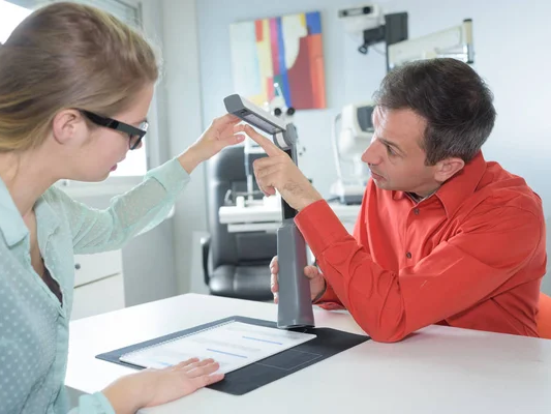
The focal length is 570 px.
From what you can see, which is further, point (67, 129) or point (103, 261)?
point (103, 261)

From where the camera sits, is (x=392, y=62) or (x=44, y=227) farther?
(x=392, y=62)

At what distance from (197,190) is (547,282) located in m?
2.26

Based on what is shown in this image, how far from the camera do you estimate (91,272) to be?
2429 mm

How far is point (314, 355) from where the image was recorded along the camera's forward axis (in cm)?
98

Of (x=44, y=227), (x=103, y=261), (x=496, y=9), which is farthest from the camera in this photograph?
(x=496, y=9)

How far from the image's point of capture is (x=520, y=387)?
82cm

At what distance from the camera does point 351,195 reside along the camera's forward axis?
2.75m

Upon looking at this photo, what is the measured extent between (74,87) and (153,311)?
69 centimetres

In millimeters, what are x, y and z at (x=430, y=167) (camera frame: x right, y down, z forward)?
(355, -91, 1308)

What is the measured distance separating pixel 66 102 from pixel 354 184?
2209mm

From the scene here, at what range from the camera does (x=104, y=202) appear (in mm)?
3278

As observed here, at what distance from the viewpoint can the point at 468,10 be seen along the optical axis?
10.4ft

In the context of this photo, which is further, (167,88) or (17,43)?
(167,88)

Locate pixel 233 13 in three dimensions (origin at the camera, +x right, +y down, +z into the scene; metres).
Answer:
(-0.28, -1.29, 3.81)

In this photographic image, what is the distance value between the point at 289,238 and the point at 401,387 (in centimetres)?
41

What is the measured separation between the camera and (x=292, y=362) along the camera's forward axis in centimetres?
95

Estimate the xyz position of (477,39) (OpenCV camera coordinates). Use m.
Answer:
(1.10, -0.92, 3.13)

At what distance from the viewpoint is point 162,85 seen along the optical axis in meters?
3.95

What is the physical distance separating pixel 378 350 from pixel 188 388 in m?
0.36

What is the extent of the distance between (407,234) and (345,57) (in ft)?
7.85

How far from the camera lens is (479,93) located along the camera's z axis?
4.06 feet

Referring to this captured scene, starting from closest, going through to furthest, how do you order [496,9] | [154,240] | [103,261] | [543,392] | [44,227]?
[543,392]
[44,227]
[103,261]
[496,9]
[154,240]
